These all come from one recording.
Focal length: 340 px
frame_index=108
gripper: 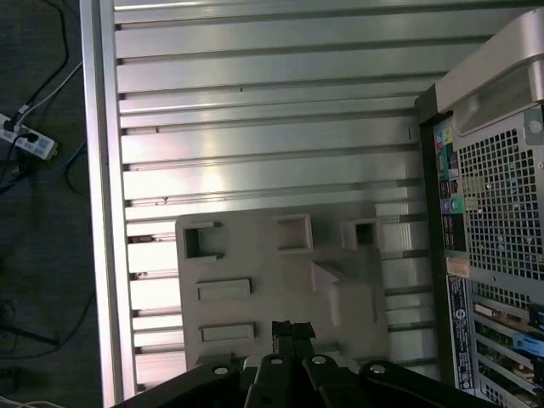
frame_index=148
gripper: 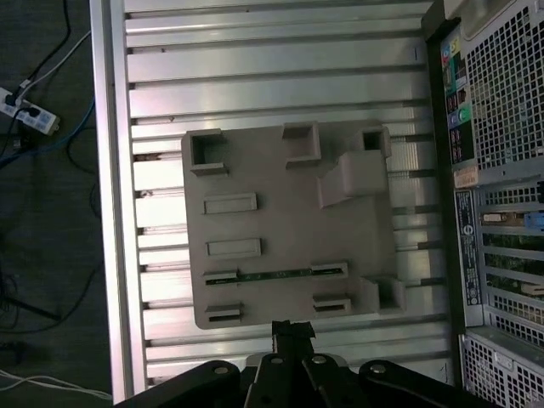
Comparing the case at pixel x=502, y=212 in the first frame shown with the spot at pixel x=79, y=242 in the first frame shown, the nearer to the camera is the case at pixel x=502, y=212 in the first frame shown.
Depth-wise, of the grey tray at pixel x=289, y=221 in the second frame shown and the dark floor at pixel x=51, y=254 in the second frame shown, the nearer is the grey tray.
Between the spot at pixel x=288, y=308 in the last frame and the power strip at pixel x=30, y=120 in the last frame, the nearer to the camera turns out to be the spot at pixel x=288, y=308 in the last frame.
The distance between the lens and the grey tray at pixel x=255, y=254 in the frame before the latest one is 0.359 m.
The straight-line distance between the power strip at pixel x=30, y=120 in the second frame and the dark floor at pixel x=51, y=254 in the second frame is 0.472 m.
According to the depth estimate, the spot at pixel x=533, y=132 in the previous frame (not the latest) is 0.225 m from the camera.
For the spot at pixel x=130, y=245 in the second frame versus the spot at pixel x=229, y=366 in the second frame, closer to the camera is the spot at pixel x=229, y=366 in the second frame.
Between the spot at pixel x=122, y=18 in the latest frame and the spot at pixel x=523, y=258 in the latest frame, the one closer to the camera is the spot at pixel x=523, y=258 in the latest frame.
